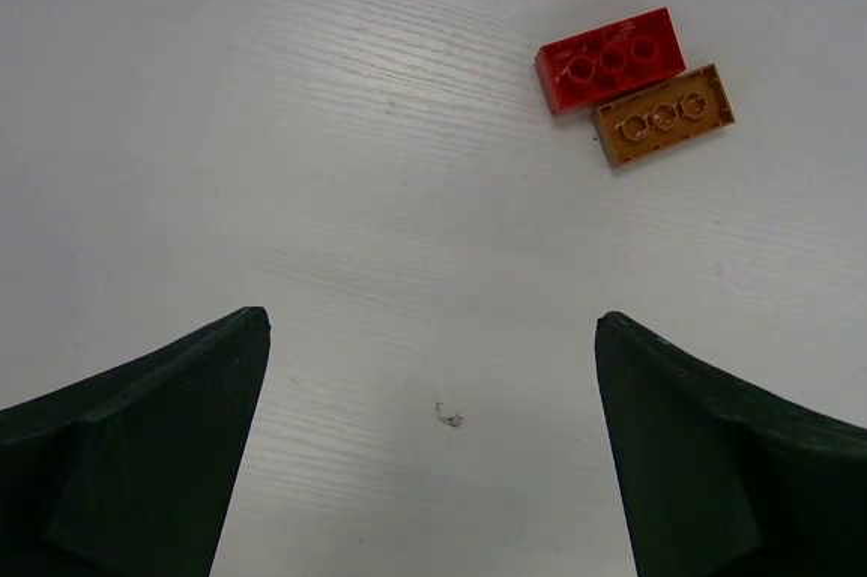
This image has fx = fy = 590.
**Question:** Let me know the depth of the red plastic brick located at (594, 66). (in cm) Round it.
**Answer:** 28 cm

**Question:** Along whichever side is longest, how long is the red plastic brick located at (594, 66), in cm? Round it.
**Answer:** 7 cm

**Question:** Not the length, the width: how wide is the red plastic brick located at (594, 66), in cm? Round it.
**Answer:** 3 cm

